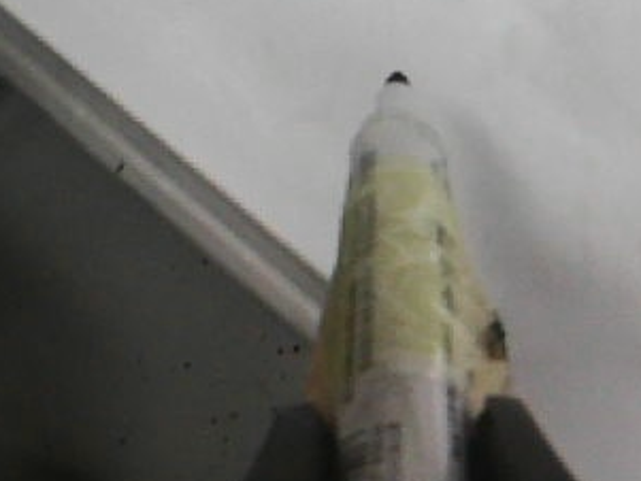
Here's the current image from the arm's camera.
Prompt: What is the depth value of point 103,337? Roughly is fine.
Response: 1.18 meters

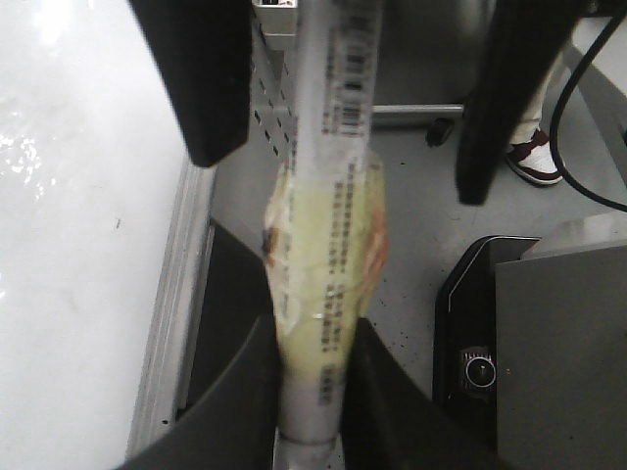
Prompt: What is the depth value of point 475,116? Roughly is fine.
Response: 0.08 meters

